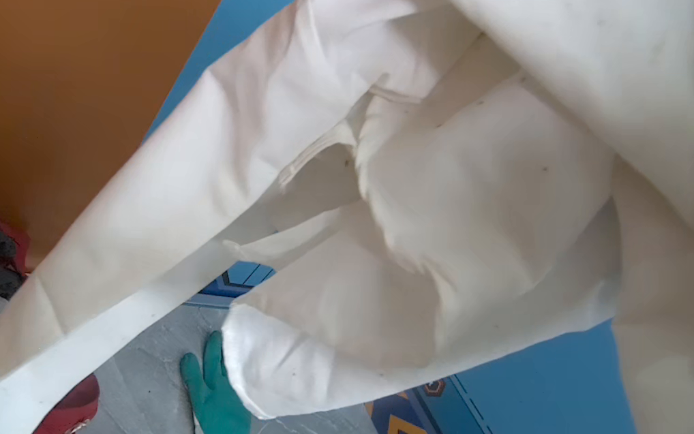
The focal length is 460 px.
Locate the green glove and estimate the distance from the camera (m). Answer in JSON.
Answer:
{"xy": [216, 400], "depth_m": 0.598}

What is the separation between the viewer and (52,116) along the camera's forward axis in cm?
42.1

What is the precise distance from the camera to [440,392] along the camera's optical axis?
894mm

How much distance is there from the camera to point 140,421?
516 millimetres

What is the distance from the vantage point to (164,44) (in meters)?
0.439

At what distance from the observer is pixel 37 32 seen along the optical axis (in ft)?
1.190

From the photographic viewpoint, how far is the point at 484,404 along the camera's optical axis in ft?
2.786

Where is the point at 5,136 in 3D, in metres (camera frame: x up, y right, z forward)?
(0.081, -0.352, 0.406)

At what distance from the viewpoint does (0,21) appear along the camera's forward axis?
34.0 centimetres

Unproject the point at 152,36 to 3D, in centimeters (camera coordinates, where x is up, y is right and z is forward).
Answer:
(16.9, -19.1, 42.6)

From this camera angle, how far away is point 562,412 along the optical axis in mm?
790
